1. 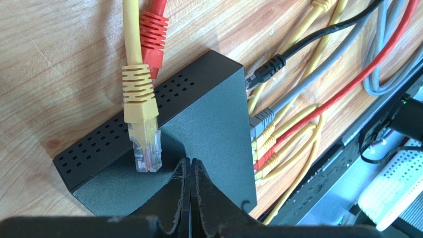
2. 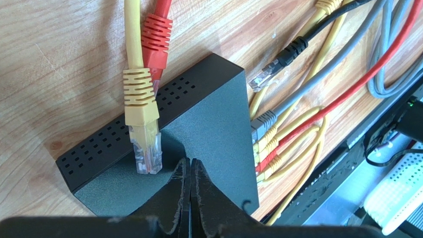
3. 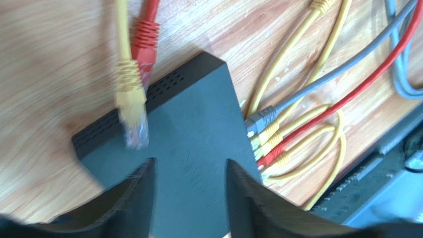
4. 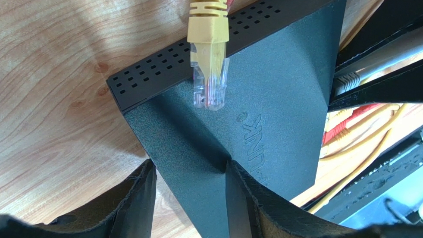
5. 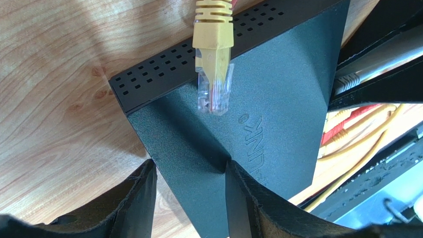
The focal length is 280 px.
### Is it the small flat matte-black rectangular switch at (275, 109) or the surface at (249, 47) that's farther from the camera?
The small flat matte-black rectangular switch at (275, 109)

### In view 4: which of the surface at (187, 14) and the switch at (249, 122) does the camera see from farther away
The switch at (249, 122)

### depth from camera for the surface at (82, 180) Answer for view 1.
11.2 cm

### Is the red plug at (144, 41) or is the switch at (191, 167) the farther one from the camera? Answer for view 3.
The switch

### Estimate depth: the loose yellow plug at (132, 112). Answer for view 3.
13.9 cm

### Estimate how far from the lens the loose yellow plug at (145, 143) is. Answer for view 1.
11.4 cm

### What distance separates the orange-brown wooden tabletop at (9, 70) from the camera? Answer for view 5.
9.0 cm

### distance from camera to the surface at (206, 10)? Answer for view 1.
14.4 cm

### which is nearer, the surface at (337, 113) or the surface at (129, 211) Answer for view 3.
The surface at (129, 211)

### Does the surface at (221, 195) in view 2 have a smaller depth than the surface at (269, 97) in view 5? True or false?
True

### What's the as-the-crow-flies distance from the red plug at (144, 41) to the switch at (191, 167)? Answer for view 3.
8.7 cm

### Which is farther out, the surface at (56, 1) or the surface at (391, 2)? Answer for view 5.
The surface at (391, 2)

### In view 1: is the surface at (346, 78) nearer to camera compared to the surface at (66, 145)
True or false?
False

